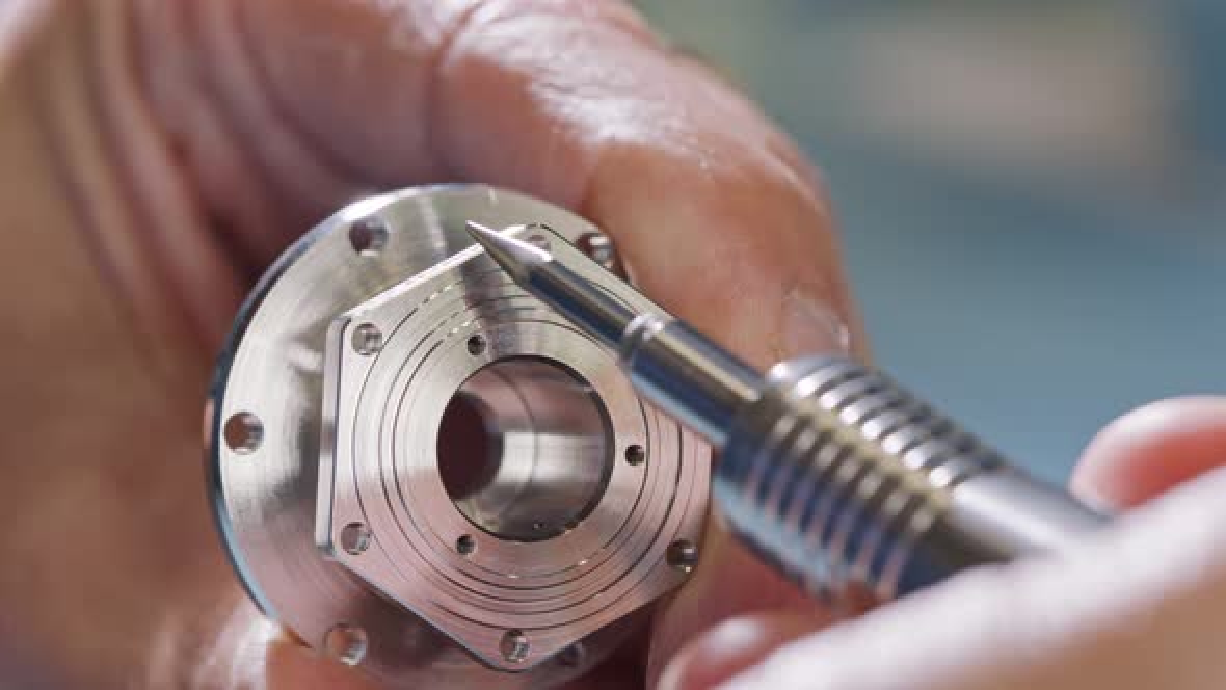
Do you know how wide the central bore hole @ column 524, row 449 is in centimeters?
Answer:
Approximately 1.7 centimetres.
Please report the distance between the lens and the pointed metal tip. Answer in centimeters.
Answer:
Estimated at 19.5 centimetres.
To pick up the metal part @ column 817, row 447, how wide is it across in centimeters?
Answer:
That'd be about 1.5 centimetres.
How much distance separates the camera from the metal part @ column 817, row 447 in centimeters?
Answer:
16.3 centimetres from the camera.
